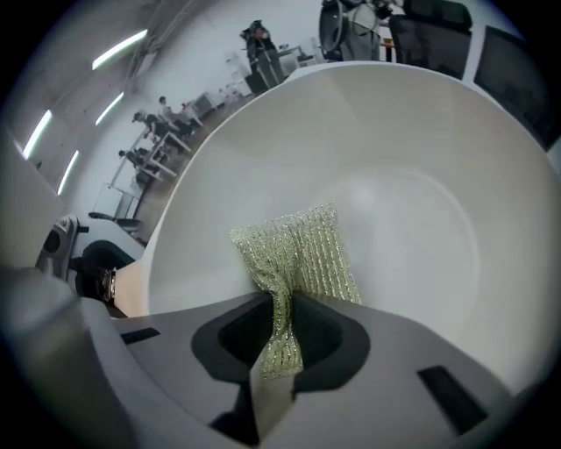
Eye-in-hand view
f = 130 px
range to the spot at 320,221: 111 mm
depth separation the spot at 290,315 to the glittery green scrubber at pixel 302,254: 21 mm
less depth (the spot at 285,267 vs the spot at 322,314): the spot at 322,314
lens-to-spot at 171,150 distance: 2449 mm
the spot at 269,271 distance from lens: 93 mm
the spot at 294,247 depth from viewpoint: 103 mm
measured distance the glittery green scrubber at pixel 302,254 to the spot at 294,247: 9 mm
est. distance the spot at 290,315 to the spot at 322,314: 35 mm
